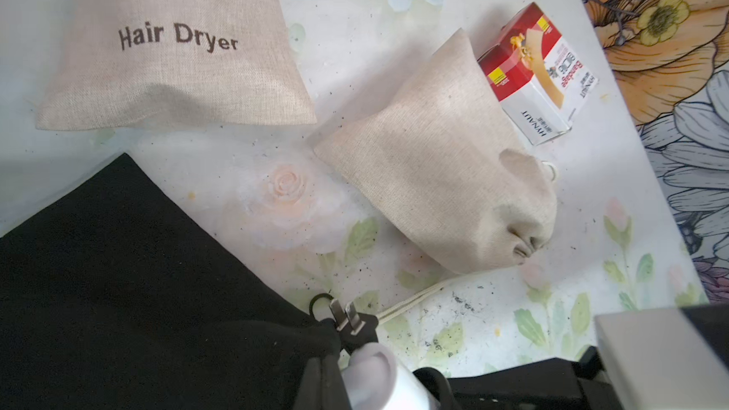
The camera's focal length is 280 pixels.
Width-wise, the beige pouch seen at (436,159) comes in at 0.186 m.
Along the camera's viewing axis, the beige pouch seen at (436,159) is 0.238 m out.
